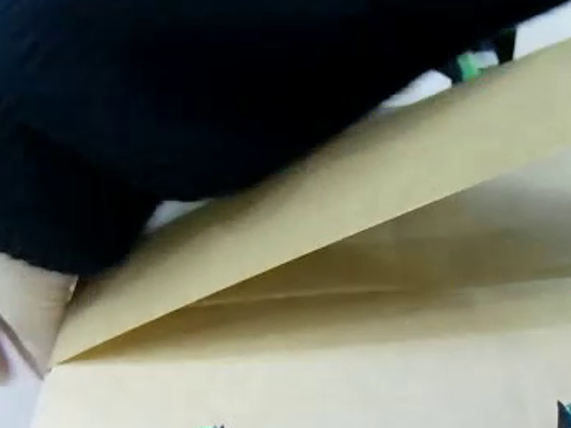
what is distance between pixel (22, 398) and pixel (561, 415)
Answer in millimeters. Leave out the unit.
311
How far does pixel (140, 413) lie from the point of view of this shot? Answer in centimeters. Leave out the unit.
16.5
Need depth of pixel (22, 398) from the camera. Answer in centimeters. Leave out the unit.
32.8
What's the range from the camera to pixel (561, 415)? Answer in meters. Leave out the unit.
0.117
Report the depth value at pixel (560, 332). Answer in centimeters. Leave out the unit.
15.7
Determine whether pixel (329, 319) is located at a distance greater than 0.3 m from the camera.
nope
